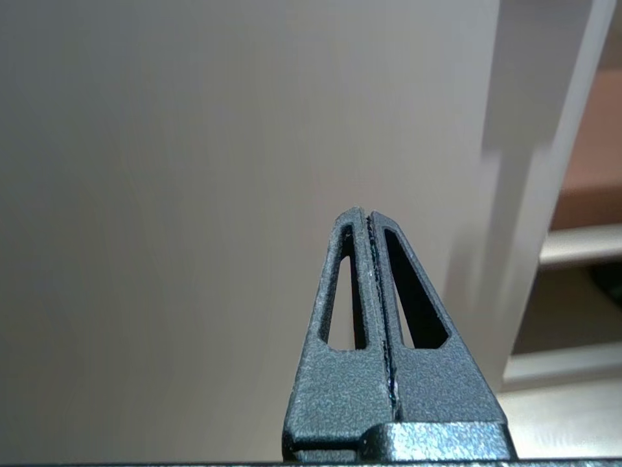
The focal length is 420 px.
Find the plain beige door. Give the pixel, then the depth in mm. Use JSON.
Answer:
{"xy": [172, 163], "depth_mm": 408}

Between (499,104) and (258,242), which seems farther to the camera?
(258,242)

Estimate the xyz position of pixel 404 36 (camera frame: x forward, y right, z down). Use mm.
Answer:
(350, 78, -164)

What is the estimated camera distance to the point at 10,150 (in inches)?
15.37

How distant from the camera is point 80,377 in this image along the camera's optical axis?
0.60 m

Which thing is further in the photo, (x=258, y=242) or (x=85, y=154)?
(x=258, y=242)

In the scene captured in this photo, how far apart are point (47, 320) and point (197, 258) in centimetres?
21.4

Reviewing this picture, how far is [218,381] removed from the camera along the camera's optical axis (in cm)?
62.6

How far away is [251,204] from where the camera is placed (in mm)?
442

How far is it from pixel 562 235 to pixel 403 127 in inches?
17.03

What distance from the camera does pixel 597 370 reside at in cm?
88.6

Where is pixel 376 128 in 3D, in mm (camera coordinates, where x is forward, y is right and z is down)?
(398, 63, -99)

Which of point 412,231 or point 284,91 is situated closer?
point 284,91

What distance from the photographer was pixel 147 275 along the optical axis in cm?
49.1

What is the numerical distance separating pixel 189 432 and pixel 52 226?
0.44 m

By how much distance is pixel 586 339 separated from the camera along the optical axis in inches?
36.33

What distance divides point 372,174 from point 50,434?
665 millimetres

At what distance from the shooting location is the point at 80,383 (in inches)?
23.82
